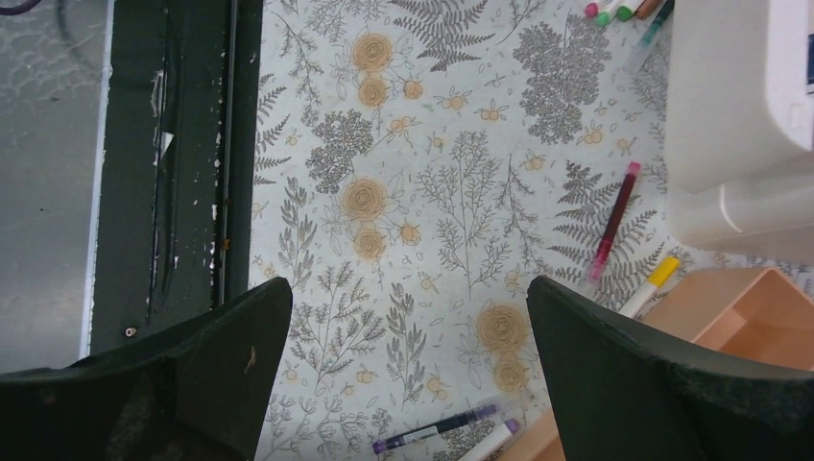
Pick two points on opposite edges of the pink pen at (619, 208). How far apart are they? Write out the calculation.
True size ≈ 11.8 cm
Edge pixels: (590, 284), (637, 162)
Size in pixels = √((637 − 590)² + (284 − 162)²) = 131 px
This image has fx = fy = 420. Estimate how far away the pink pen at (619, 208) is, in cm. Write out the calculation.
Distance from the camera = focal length × true size ÷ size in pixels = 420 × 11.8 ÷ 131 = 37.8 cm
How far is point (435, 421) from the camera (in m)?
0.36
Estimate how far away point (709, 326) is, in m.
0.27
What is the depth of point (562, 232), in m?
0.37
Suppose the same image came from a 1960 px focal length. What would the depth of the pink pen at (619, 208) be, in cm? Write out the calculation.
Distance from the camera = focal length × true size ÷ size in pixels = 1960 × 11.8 ÷ 131 = 176.5 cm
